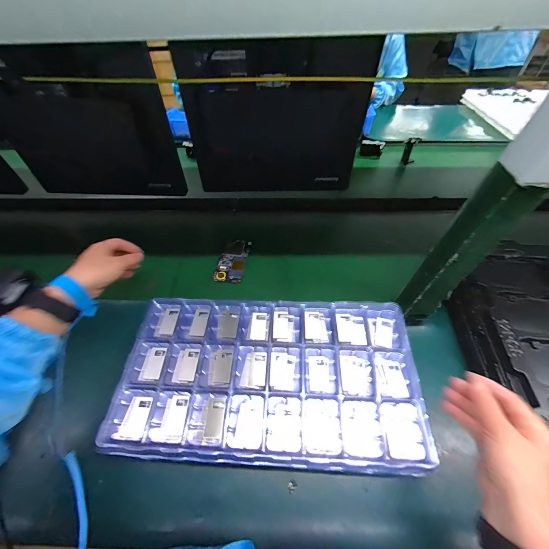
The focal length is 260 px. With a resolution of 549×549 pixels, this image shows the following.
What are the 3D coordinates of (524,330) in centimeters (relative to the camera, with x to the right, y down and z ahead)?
(40.3, 9.0, 41.9)

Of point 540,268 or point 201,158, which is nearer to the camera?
point 540,268

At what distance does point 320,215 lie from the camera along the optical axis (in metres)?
0.768

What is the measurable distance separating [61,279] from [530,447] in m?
0.553

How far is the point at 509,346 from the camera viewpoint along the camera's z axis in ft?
1.317

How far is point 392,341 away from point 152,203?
25.63 inches

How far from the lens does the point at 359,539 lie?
0.329 metres

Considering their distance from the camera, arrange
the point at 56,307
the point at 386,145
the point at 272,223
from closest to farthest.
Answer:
the point at 56,307, the point at 272,223, the point at 386,145

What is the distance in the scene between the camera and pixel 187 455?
297 mm

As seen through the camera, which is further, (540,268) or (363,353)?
(540,268)

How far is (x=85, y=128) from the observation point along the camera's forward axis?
641 millimetres

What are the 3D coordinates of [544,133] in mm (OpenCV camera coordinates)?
(235, -123, 227)

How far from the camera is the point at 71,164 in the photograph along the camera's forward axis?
0.715 m

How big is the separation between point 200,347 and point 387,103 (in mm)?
1318

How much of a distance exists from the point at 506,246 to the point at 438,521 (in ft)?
1.590

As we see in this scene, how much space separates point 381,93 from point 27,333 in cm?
136.8

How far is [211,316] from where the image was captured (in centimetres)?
40.0

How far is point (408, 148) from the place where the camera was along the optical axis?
81.0cm

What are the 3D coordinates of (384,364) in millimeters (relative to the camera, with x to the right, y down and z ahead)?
(150, 123, 357)

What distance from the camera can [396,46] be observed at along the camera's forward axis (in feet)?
3.419

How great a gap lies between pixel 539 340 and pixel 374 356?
0.288 m

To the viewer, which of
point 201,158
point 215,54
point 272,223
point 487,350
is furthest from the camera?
point 272,223

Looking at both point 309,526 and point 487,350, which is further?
point 487,350
